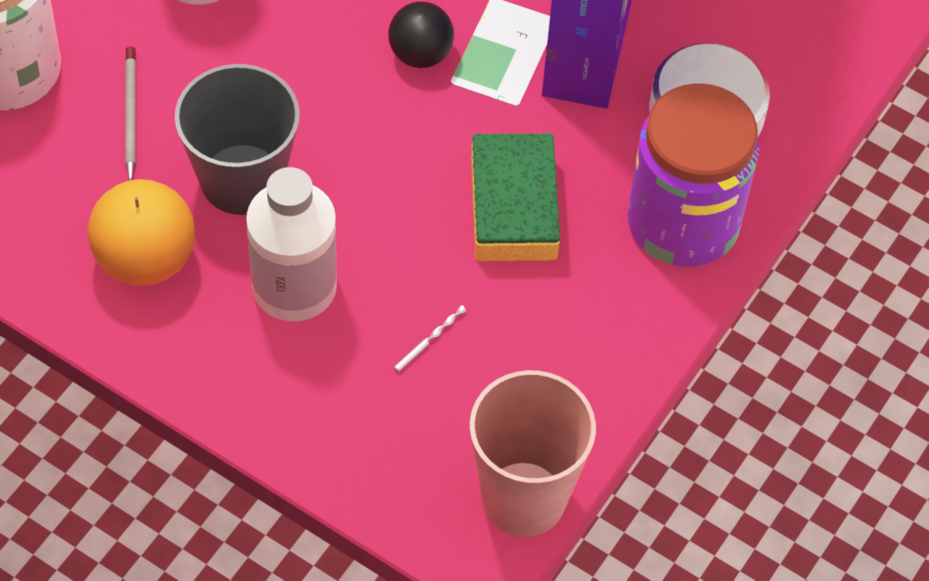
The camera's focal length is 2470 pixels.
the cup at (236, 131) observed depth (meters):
1.78
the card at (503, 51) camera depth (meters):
1.84
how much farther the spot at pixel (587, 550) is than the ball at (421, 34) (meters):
0.71
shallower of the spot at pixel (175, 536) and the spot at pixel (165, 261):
spot at pixel (165, 261)
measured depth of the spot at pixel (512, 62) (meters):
1.84
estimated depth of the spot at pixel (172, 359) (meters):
1.70
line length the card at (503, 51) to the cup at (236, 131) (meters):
0.21
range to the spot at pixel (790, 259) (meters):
2.69
